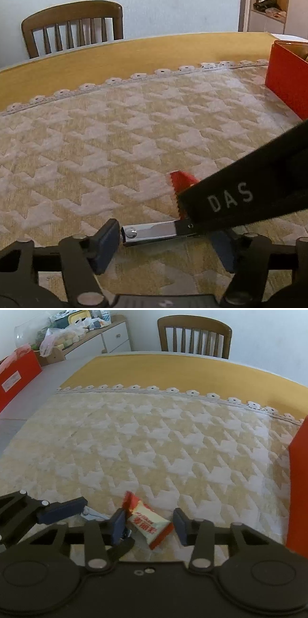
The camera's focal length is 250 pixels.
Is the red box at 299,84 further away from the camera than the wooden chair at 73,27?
No.
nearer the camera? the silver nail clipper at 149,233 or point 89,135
silver nail clipper at 149,233
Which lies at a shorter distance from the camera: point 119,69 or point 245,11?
point 119,69
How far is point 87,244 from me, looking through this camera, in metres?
0.105
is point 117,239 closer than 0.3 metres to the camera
Yes.
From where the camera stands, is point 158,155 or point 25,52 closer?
point 158,155
